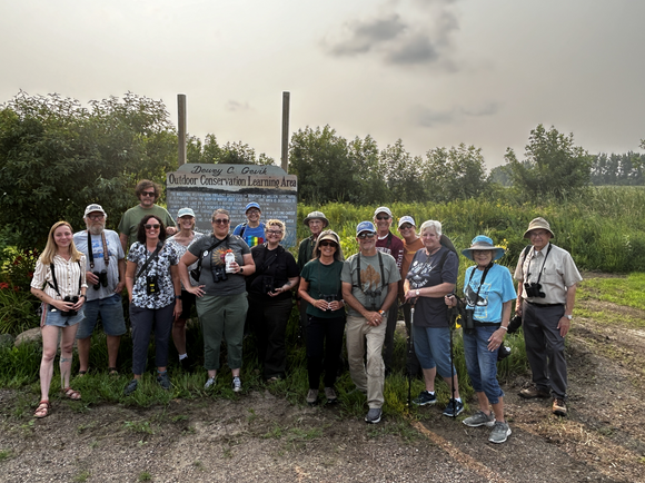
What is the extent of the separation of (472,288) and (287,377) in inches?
92.5

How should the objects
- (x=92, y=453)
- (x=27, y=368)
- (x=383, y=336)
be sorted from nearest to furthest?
(x=92, y=453) → (x=383, y=336) → (x=27, y=368)

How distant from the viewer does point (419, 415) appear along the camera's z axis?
4.53 m

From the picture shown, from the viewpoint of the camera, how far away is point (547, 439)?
13.8ft

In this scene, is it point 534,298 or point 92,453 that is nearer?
point 92,453

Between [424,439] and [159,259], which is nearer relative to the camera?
[424,439]

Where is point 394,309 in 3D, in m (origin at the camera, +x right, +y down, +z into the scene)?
(0.77, 0.73, 4.88)

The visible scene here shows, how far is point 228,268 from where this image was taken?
4.84 metres

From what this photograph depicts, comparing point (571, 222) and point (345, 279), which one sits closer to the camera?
point (345, 279)

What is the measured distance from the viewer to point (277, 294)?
512 cm

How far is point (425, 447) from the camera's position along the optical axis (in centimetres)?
397

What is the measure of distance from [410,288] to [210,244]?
2195mm

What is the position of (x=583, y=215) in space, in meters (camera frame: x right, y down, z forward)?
(9.43, -0.95, 16.56)

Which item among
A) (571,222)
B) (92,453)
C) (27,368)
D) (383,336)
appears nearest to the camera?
(92,453)

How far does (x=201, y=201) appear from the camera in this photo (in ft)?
24.2

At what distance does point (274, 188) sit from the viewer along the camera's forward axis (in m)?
7.51

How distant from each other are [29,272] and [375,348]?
19.3ft

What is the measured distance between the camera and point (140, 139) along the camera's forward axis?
7.96 m

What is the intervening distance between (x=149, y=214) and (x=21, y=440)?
2722mm

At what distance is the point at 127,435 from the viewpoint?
4061mm

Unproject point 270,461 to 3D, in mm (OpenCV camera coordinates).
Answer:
(-425, 1802, 3721)

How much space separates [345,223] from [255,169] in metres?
5.93

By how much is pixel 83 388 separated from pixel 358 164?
26997 mm
